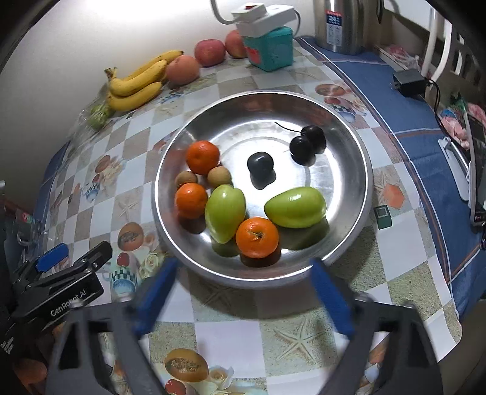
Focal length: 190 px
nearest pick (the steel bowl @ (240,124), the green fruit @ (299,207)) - the green fruit
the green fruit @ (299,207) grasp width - 3.6cm
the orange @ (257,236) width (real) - 3.7cm
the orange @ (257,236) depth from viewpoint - 15.4cm
